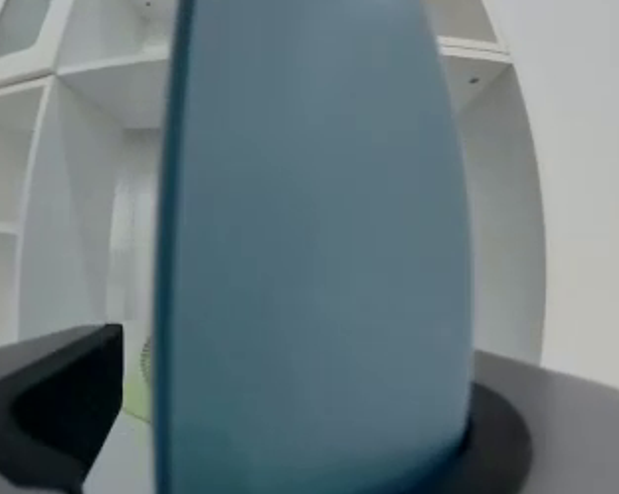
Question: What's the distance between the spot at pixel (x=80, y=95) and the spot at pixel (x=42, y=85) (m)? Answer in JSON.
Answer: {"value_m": 0.071}

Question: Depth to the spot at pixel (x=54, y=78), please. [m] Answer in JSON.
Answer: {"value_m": 0.295}

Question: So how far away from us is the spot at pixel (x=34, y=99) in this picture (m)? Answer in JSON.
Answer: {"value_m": 0.325}

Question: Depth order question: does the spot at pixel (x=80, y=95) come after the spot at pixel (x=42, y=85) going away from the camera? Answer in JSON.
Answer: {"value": true}

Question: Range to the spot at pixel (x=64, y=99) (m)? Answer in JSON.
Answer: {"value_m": 0.327}

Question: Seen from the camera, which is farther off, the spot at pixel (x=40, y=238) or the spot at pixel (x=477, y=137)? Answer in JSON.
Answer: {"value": "spot at pixel (x=477, y=137)"}

